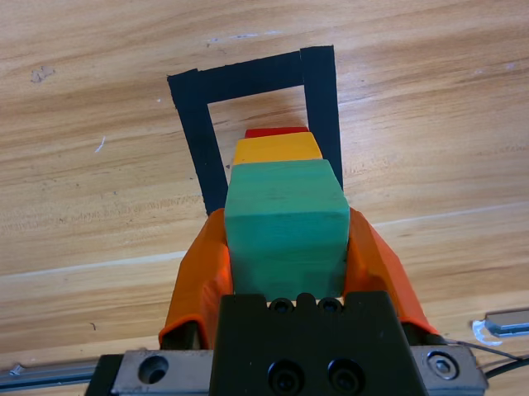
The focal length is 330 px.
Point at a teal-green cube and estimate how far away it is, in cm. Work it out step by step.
Location: (287, 208)
Opposite edges: (226, 233), (348, 227)
Apparent size = √((348 − 226)² + (233 − 227)²) = 122 px
Real size ≈ 4.5 cm
Depth = focal length × real size ÷ apparent size = 330 × 4.5 ÷ 122 = 12.2 cm
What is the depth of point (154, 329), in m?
0.304
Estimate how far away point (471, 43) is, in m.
0.189
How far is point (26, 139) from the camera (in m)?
0.219
